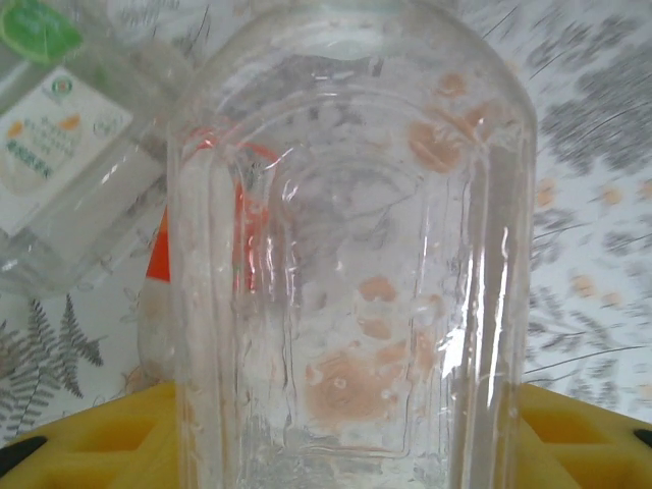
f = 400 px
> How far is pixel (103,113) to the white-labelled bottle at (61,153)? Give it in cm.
3.1 cm
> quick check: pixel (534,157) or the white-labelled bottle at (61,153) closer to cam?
the white-labelled bottle at (61,153)
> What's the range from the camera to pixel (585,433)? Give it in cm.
6.8 cm
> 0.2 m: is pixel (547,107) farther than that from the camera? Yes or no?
yes
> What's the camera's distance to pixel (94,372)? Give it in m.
0.226 m
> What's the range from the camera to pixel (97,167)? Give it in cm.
20.8 cm
